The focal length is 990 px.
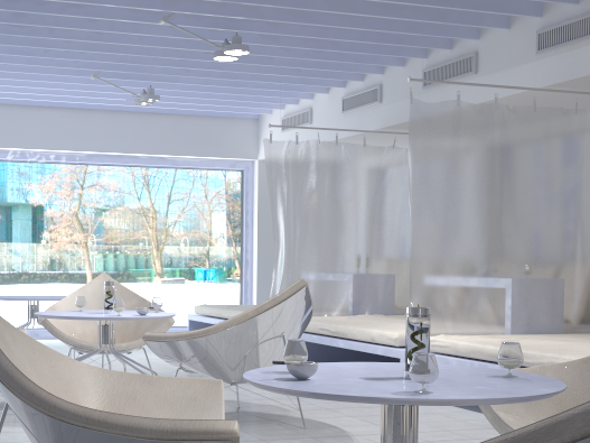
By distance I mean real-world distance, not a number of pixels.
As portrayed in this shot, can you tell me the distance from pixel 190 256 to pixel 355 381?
1038 cm

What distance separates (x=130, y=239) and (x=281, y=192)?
461 centimetres

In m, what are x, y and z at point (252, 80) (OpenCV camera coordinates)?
(-0.39, -1.25, 8.99)

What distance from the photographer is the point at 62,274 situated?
12.1 m

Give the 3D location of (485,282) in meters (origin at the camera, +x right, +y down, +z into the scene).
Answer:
(1.21, 0.39, 6.49)

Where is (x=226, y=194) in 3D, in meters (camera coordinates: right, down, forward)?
(-0.89, -0.35, 13.01)

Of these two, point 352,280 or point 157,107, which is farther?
point 157,107

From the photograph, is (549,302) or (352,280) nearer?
(549,302)

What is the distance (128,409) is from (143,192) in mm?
9775

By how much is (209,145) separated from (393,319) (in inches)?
153

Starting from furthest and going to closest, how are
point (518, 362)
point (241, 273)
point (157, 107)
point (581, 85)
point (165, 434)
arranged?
point (241, 273) > point (157, 107) > point (581, 85) > point (518, 362) > point (165, 434)

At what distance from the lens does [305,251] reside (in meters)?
8.41

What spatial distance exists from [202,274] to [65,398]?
10036 millimetres

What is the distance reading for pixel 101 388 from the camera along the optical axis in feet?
9.68

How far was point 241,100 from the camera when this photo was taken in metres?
10.1

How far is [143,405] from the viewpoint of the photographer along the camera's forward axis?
116 inches

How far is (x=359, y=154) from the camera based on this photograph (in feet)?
28.3

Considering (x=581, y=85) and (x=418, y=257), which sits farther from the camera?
(x=581, y=85)

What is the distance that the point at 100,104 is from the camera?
10540mm

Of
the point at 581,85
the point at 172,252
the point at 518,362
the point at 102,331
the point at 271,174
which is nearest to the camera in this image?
the point at 518,362

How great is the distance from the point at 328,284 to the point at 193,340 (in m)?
3.70

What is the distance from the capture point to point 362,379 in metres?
2.56

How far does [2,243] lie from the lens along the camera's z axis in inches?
464
